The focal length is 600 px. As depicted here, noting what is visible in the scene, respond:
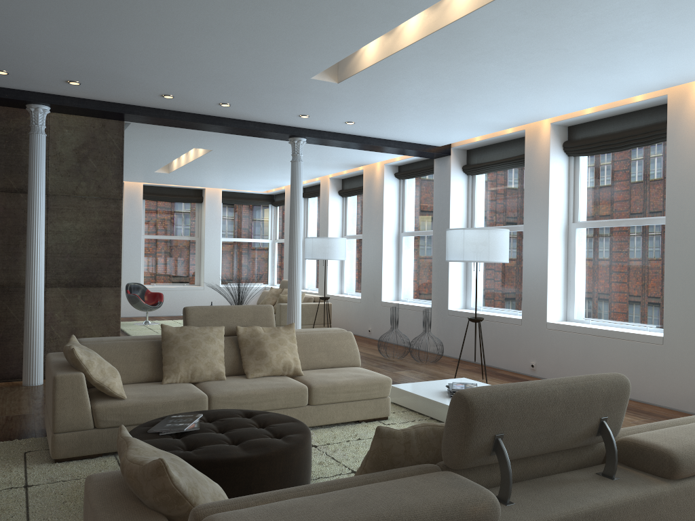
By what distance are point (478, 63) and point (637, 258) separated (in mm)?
2930

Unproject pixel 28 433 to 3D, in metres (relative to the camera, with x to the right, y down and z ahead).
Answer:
(-2.40, 1.30, 4.52)

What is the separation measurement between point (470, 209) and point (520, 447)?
6991 mm

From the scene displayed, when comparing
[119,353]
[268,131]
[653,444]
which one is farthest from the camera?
[268,131]

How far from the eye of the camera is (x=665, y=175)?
6169 mm

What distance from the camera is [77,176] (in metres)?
6.67

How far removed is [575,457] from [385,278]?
8.03 meters

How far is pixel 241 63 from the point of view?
200 inches

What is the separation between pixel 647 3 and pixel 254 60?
2925 mm

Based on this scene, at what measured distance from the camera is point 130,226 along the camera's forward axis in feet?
44.0

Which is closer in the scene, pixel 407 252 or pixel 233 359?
pixel 233 359

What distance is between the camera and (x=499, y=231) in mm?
6481

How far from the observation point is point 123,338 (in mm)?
4761

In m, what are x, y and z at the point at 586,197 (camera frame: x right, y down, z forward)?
(2.79, -0.73, 7.03)

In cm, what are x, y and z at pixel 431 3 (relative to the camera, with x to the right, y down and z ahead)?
(54, -164, 383)

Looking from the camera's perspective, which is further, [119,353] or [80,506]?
[119,353]

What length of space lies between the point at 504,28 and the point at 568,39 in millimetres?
545

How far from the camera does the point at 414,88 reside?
5.72m

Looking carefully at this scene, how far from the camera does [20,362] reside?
641 cm

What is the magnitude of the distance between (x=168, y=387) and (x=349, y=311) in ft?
22.6

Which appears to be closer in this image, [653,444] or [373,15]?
[653,444]

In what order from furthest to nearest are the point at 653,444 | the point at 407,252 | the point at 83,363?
the point at 407,252 > the point at 83,363 > the point at 653,444

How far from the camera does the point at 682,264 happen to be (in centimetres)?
561
